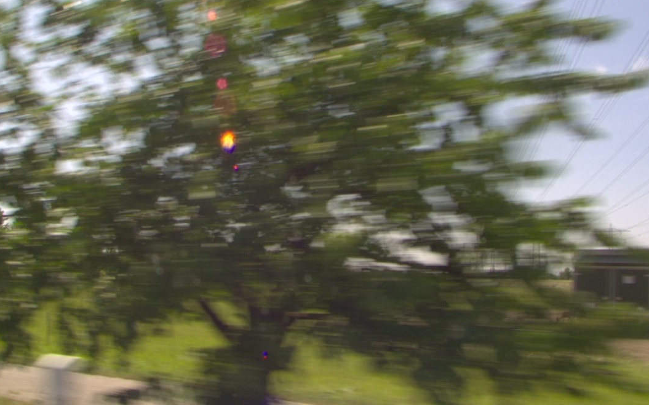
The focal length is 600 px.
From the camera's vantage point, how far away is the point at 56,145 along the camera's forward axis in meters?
4.70

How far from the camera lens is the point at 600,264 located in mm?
27349

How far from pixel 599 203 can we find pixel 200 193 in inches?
140

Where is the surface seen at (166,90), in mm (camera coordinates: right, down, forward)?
(-1208, -822, 4560)

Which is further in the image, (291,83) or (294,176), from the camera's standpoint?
(294,176)

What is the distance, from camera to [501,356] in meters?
3.91

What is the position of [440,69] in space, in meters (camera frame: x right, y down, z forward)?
(0.59, -0.67, 3.35)

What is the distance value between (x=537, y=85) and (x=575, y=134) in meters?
0.95

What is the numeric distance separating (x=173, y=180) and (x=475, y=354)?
2475 millimetres

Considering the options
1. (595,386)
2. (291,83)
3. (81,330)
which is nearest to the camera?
(291,83)

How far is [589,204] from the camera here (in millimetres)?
5708

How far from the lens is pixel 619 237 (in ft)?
17.7

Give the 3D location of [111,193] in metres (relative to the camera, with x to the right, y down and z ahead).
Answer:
(-1.52, -0.07, 4.18)

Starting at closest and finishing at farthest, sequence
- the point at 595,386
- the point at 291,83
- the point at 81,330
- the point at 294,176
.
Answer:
the point at 291,83 < the point at 294,176 < the point at 81,330 < the point at 595,386

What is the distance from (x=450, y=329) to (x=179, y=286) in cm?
193

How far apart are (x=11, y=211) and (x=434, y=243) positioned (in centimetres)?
389

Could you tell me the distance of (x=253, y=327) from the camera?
415 centimetres

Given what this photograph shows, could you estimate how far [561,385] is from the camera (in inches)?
555

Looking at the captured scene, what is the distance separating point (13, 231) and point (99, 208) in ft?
7.10

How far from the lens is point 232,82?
378 cm

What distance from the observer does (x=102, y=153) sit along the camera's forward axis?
5685 mm

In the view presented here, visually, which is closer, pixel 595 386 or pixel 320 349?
pixel 320 349

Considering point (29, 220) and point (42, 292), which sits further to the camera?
point (42, 292)
